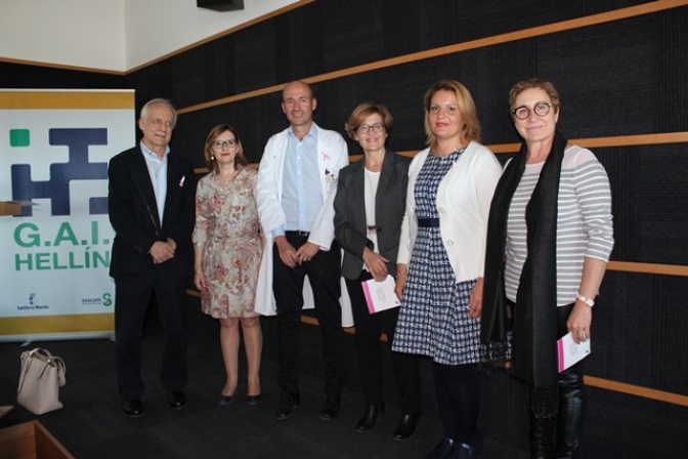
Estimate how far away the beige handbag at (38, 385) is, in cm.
301.2
